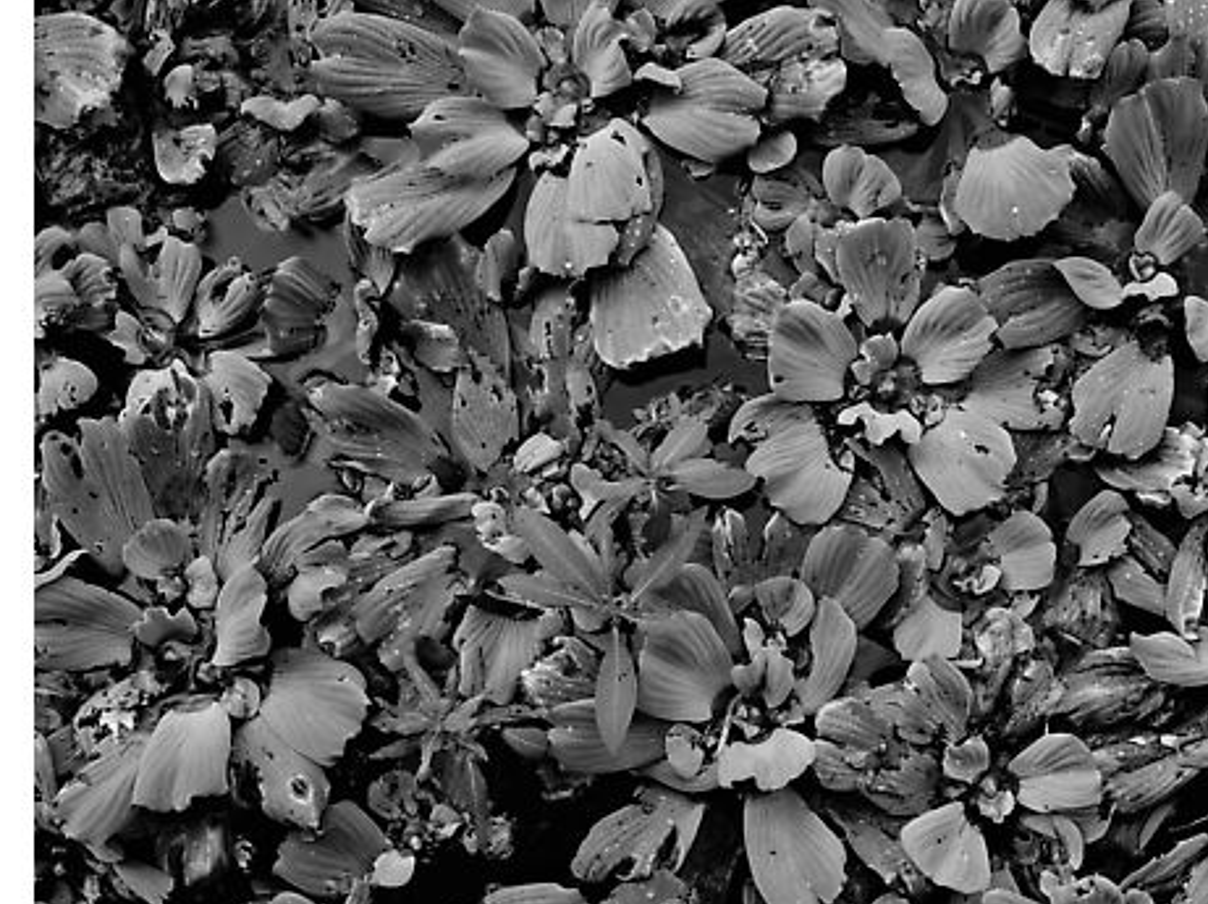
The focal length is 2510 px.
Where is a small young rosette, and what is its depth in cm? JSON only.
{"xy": [881, 404], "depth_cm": 125.0}
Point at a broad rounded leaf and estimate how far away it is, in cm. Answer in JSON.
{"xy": [383, 64], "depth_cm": 124.3}
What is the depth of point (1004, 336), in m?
1.250
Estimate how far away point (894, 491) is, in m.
1.250
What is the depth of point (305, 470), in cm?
125.8
